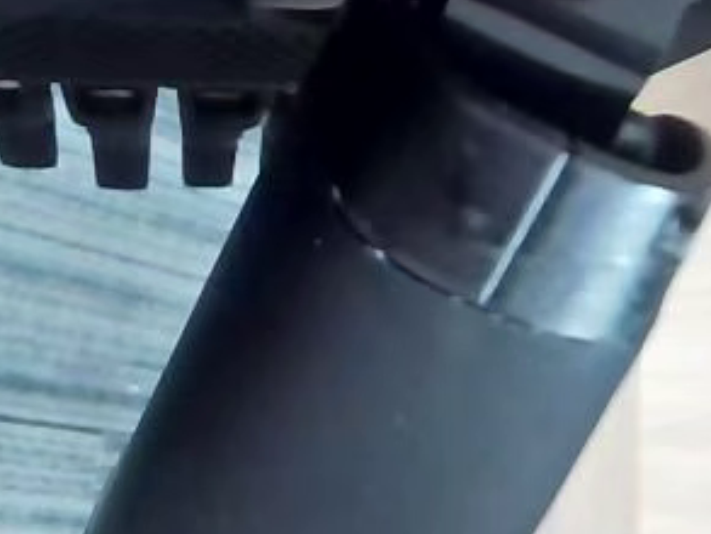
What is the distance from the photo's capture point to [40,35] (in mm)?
65

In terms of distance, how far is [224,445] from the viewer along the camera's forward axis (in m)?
0.060

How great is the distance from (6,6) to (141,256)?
45.1 cm

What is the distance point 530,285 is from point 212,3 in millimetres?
34

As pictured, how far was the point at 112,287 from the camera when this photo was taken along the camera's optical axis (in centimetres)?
47.5

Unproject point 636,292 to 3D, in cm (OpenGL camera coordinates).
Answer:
(2.0, -0.2, -5.8)

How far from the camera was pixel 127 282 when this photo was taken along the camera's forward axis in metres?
0.482

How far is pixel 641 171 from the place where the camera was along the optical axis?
5.5cm

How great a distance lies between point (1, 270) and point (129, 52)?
415mm

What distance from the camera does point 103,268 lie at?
1.553ft

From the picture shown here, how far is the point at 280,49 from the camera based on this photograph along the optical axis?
71 millimetres

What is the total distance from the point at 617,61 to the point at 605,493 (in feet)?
2.204

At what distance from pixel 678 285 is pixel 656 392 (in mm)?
96

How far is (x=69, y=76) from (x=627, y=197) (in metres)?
0.057

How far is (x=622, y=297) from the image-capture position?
0.058 metres

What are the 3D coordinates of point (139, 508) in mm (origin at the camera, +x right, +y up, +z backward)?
(-20, -22, -64)

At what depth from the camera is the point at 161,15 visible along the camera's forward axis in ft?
0.203

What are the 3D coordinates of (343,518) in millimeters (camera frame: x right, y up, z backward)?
(-1, -21, -60)
